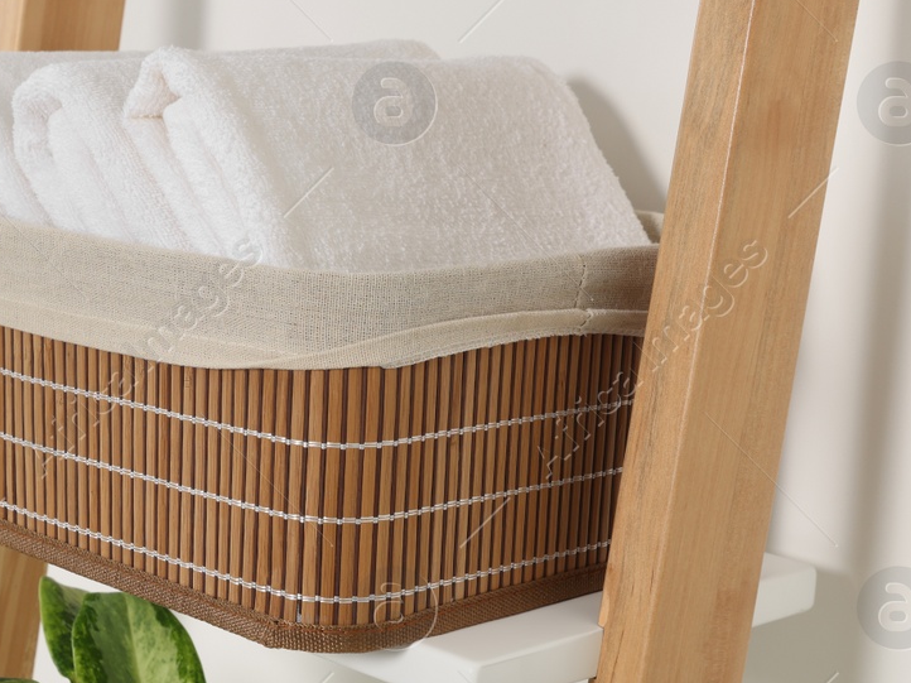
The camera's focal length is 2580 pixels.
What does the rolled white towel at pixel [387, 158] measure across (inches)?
Approx. 3.5 inches
